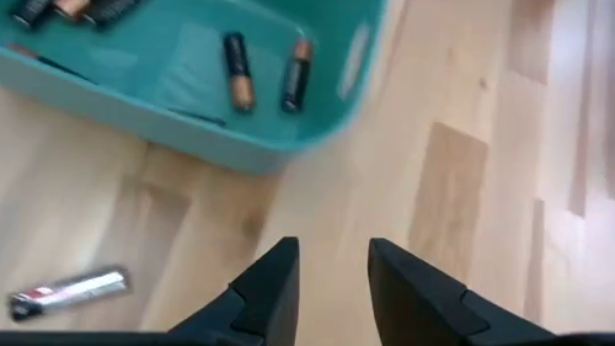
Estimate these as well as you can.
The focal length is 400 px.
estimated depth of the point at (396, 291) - 3 inches.
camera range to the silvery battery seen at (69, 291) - 7 inches.
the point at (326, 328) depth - 9 inches.
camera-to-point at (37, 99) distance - 8 inches.
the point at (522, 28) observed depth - 13 inches.
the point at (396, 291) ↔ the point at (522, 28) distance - 13 inches.
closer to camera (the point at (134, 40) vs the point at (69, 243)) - The point at (69, 243).
